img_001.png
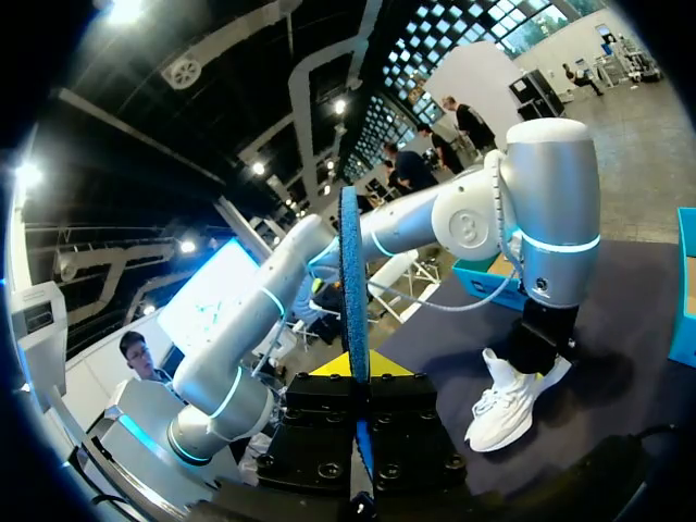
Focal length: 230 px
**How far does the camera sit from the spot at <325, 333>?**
~3.47 metres.

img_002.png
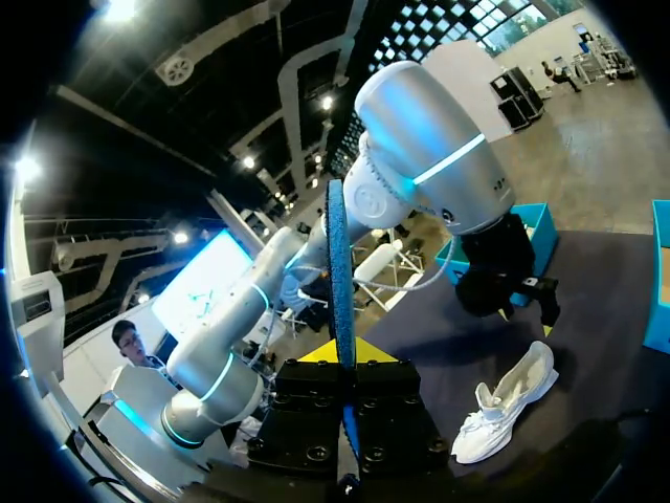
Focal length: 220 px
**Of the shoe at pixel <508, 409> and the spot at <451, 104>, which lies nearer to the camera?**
The spot at <451, 104>.

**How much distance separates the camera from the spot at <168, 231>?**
~4.51 metres.

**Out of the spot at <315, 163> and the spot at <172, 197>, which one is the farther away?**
The spot at <315, 163>.

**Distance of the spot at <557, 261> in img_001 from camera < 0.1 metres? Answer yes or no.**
No.

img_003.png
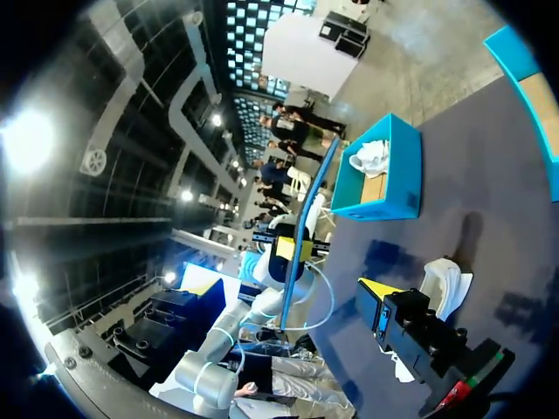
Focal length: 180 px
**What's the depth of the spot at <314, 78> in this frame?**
~4.60 metres.

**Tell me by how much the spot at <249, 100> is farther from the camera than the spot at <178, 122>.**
~1.86 metres.

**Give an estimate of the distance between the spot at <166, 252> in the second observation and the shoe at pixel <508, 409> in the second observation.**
~6.82 metres.

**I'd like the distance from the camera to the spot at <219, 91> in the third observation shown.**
~5.37 metres.

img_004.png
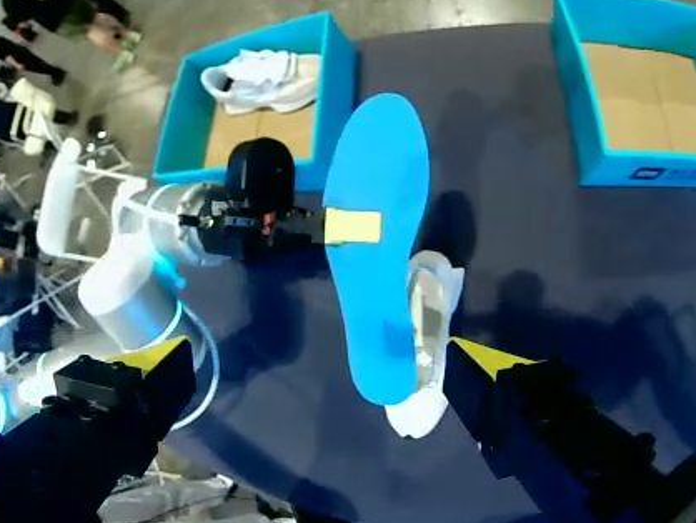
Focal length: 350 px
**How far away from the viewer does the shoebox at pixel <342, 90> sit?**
~0.57 metres.

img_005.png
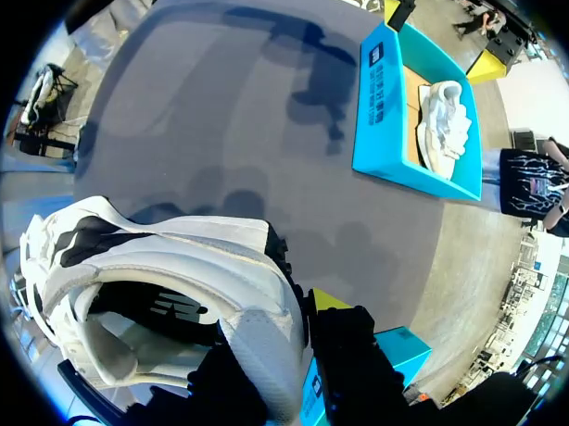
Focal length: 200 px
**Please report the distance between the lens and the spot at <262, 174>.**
~0.33 metres.

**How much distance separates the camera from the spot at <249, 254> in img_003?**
~3.25 metres.

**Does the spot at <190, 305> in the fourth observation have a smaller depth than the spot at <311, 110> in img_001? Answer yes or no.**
Yes.

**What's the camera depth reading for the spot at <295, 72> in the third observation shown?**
~4.48 metres.

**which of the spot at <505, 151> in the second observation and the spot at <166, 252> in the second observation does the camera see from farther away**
The spot at <166, 252> in the second observation.

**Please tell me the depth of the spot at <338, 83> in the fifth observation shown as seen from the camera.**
~0.34 metres.

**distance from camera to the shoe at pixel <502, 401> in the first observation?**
~0.28 metres.

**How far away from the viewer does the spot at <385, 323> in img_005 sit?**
~0.43 metres.

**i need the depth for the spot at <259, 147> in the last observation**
~0.33 metres.

